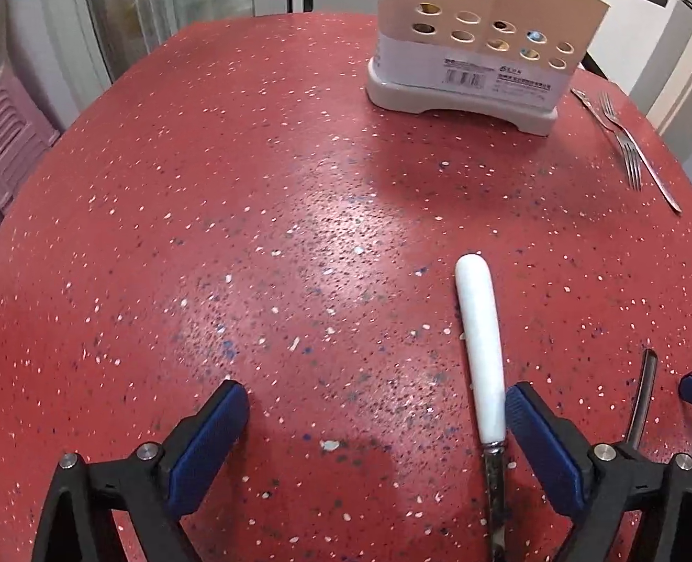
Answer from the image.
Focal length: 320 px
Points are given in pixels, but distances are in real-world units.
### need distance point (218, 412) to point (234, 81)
About 0.273m

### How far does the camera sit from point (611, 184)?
About 0.185m

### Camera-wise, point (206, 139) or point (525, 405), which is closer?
Point (525, 405)

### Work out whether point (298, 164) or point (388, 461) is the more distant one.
Point (298, 164)

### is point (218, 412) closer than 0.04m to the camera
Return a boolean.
False

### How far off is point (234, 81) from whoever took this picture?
About 0.239m

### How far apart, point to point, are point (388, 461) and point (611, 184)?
About 0.257m

